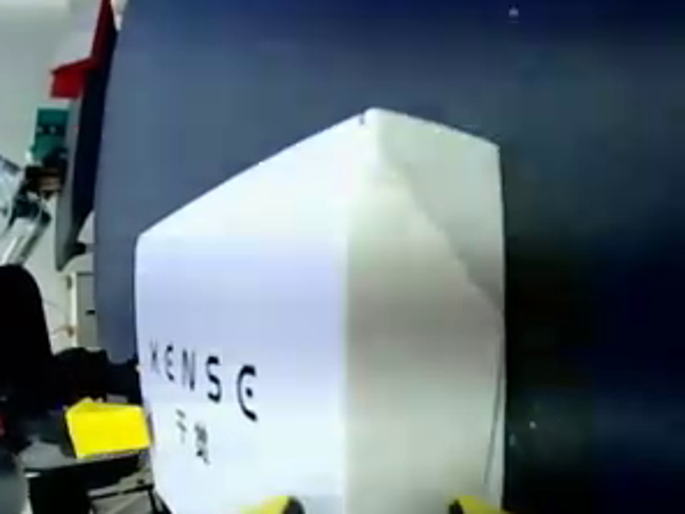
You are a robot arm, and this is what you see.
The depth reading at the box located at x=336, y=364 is 3.5 inches.
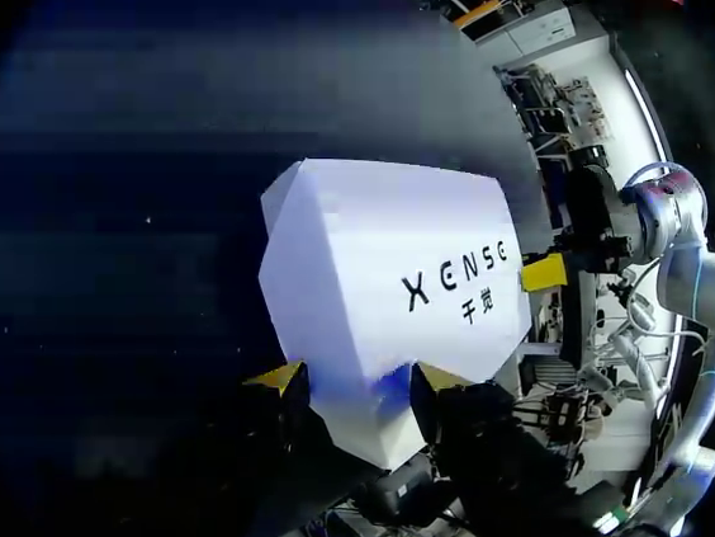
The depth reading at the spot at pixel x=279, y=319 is 4.6 inches.
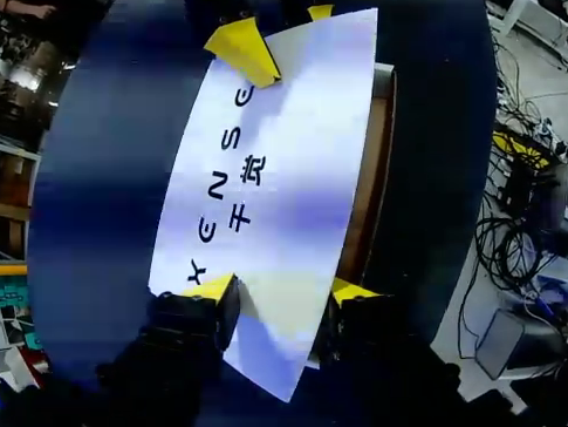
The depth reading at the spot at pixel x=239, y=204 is 4.6 inches.
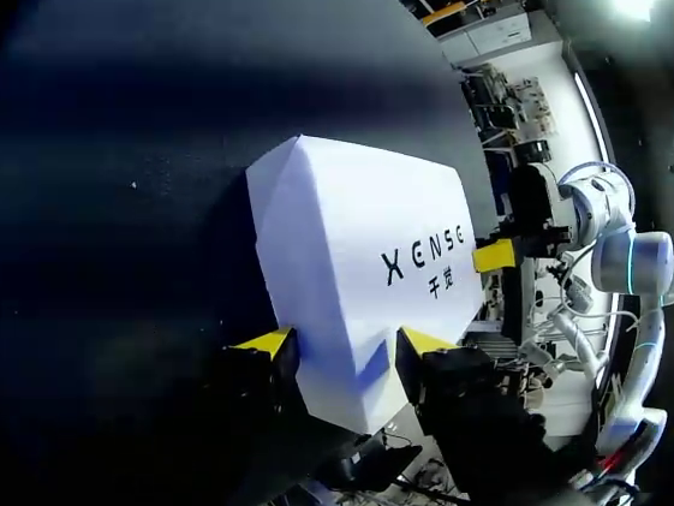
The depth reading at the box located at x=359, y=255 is 4.2 inches.
